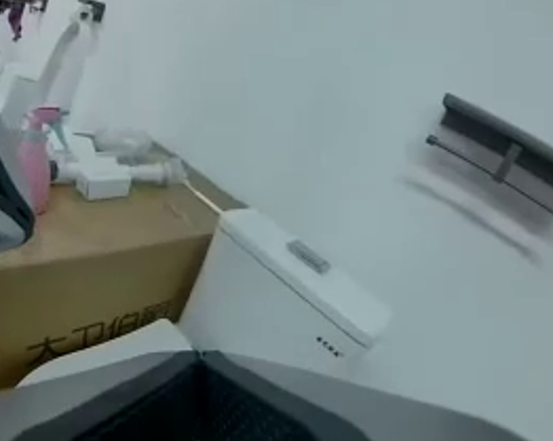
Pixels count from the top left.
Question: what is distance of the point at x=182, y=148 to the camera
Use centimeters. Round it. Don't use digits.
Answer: One hundred three centimetres.

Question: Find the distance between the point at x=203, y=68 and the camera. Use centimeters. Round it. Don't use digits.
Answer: Ninety-four centimetres.

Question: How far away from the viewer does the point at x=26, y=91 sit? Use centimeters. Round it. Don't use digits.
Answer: One hundred forty-one centimetres.

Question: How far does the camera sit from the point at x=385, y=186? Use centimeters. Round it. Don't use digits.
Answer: Seventy centimetres.

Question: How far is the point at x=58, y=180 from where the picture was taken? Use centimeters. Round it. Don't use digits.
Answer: Fifty-nine centimetres.

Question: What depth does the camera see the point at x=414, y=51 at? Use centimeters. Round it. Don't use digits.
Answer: Sixty-three centimetres.

